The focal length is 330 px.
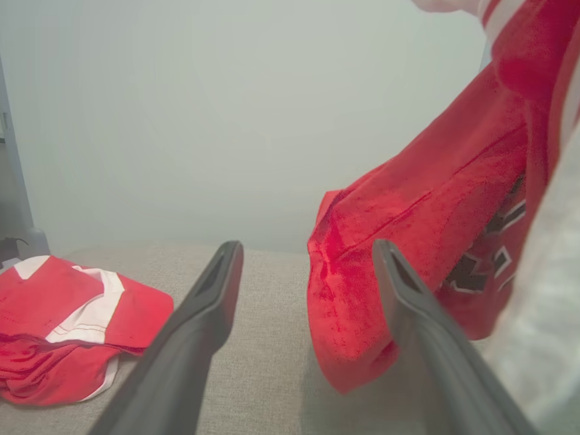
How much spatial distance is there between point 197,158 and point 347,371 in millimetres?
606

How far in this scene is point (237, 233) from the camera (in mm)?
743

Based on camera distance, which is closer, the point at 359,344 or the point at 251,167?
the point at 359,344

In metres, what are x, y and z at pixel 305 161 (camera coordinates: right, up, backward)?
(0.034, 0.118, -0.689)

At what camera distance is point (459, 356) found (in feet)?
0.200

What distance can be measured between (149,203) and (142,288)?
426mm

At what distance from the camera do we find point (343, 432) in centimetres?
22.3

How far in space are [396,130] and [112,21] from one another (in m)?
0.568

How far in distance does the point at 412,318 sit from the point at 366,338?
9.8 centimetres

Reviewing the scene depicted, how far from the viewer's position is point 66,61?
63.1 cm

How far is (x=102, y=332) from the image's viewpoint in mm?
262

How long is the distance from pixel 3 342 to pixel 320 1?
0.650 metres

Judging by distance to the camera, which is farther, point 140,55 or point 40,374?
point 140,55

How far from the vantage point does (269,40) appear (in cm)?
61.3

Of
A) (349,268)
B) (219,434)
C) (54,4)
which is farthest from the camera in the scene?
(54,4)

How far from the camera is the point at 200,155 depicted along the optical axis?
0.691m

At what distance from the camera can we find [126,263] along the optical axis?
426mm

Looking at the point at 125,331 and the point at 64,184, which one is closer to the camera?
the point at 125,331

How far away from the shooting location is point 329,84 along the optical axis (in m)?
0.636

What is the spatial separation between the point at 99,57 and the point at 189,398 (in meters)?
0.736

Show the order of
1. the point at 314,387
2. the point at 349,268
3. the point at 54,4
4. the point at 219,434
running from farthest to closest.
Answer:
the point at 54,4 > the point at 314,387 > the point at 219,434 > the point at 349,268

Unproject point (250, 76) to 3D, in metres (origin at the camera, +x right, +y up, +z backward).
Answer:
(-0.075, 0.270, -0.635)

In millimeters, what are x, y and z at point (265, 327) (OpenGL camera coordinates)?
(-24, -107, -315)
